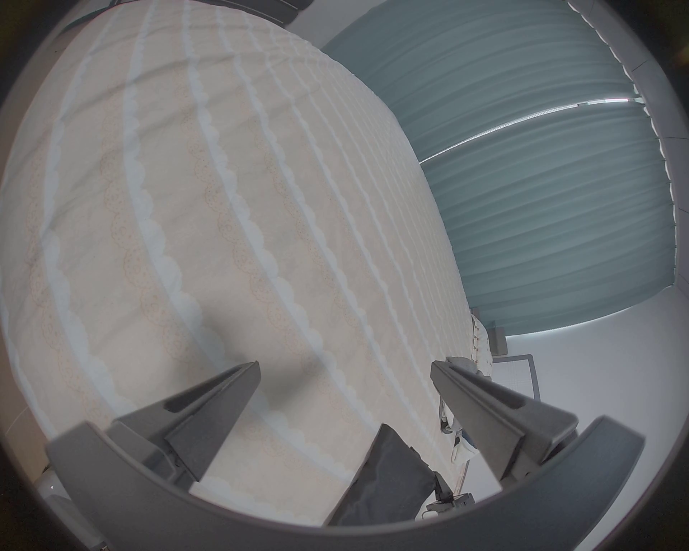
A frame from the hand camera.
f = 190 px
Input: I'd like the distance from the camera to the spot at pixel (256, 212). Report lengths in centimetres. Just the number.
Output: 16.0
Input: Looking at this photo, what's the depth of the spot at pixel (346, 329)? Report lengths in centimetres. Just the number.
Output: 21.5
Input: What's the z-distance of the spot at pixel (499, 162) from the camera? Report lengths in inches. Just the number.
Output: 37.6
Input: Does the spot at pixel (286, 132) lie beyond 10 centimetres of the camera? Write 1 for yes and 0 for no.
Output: 1
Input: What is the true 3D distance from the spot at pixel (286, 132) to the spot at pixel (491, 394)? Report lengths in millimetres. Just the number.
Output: 308
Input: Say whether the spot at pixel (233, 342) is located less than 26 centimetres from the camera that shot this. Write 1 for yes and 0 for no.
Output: 1
